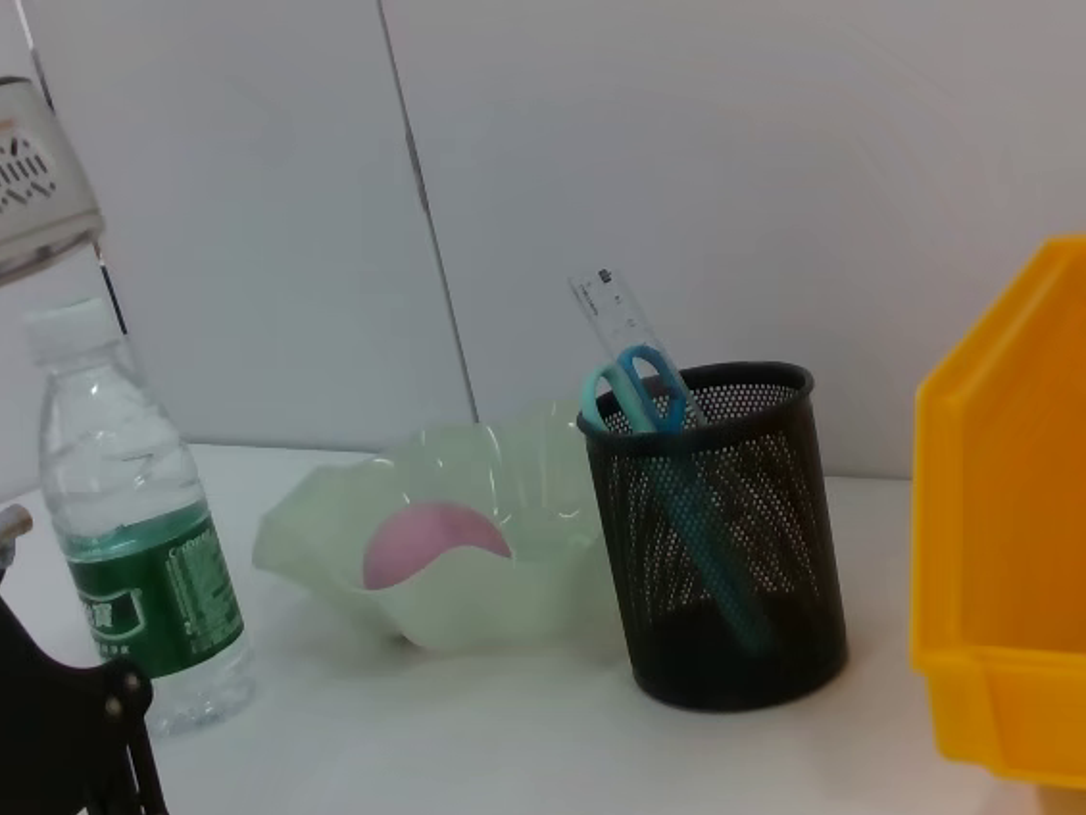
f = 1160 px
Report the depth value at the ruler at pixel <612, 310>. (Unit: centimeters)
Roughly 44.4 centimeters from the viewpoint.
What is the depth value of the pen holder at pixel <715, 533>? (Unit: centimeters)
It's about 39.4 centimeters away.
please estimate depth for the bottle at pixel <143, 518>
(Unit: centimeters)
About 46.3 centimeters.
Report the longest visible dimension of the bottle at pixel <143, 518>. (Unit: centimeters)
around 17.7 centimeters
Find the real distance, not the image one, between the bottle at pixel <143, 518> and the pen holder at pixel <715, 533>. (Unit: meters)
That's roughly 0.225 meters.
